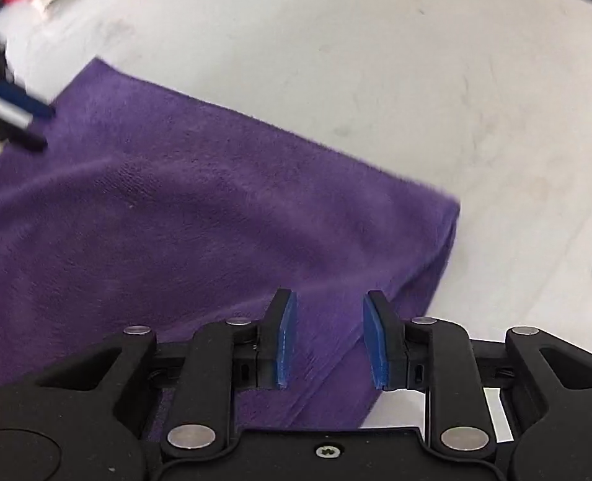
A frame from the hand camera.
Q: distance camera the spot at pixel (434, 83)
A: about 26.7 cm
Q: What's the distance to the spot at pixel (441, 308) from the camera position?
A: about 19.5 cm
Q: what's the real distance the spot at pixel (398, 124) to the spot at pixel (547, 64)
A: about 11.7 cm
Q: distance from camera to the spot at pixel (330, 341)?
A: about 19.2 cm
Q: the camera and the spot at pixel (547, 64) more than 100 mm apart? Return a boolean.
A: true
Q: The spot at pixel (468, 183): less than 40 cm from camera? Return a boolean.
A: true
